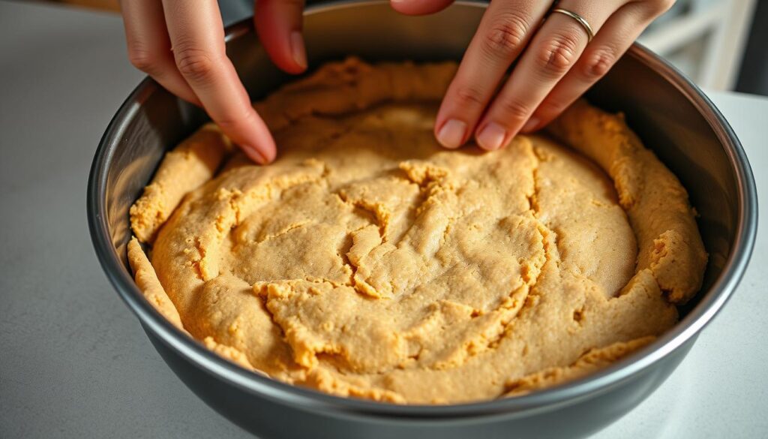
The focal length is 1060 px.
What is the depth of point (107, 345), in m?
0.41
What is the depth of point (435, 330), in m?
0.37
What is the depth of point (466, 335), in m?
0.37
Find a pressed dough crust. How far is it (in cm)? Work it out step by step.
Location: (414, 243)
Opposite edges: (133, 229), (704, 257)
Size in pixels = √((704 − 133)² + (257 − 229)²) = 572 px
Physical size ≈ 22.0 cm
Depth = focal length × physical size / size in pixels = 1060 × 22.0 / 572 = 40.8 cm
